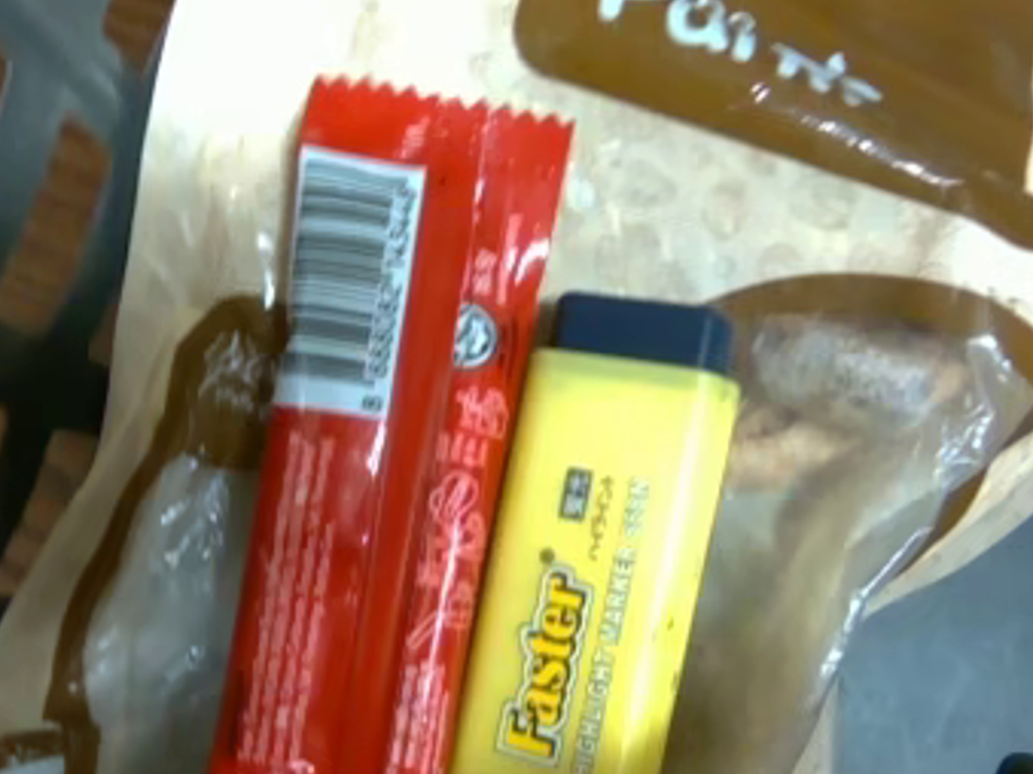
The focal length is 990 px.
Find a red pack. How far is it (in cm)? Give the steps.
Pixel: (428, 175)
Edge pixels: (252, 542), (476, 584)
Span in pixels = sqrt((476 - 252)**2 + (584 - 542)**2) = 228 px
Actual span ~ 2.8 cm
Distance from the camera = focal length * actual span / span in pixels = 990 * 2.8 / 228 = 12.2 cm
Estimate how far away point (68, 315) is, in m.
0.13
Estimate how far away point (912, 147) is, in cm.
12.3
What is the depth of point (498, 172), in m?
0.12
